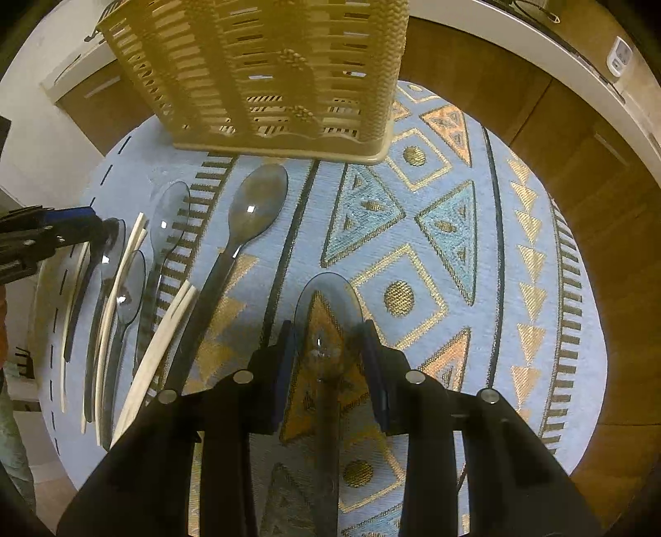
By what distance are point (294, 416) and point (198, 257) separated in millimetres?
109

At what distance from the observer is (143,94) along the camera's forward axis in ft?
0.380

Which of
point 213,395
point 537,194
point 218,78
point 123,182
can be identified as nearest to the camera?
point 213,395

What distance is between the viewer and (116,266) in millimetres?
147

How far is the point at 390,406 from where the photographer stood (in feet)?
0.221

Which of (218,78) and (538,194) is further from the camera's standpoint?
(538,194)

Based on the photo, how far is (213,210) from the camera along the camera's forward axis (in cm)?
15.4

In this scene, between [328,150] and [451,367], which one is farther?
[328,150]

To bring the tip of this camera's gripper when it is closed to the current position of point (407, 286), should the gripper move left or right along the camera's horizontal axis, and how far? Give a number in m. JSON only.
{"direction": "right", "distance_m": 0.042}

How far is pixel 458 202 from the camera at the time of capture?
148mm

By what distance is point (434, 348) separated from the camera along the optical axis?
12.3cm

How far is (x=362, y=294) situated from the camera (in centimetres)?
13.4

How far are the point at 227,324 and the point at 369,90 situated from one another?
146 millimetres

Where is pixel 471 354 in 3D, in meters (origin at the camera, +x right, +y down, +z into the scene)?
(0.080, 0.048, 0.120)

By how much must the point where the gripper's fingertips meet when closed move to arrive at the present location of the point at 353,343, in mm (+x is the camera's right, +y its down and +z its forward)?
(11, 2, -3)

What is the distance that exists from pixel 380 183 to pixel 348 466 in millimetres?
169

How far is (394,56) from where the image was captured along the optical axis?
0.272 feet

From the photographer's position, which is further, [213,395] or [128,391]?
[128,391]

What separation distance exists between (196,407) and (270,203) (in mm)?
120

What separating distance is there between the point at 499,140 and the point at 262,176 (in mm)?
200

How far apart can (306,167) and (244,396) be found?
14.1 cm

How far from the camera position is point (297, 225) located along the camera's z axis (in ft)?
0.482

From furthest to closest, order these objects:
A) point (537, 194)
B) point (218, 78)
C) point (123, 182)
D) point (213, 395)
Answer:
point (123, 182), point (537, 194), point (218, 78), point (213, 395)

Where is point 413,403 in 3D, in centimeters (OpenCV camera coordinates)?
(2.5, 4.1, 6.6)

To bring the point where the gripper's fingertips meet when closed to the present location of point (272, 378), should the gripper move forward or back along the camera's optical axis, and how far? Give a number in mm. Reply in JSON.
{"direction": "back", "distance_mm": 52}

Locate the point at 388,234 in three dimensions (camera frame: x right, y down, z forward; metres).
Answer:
(0.034, -0.020, 0.143)

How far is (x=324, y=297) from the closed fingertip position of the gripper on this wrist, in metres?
0.022
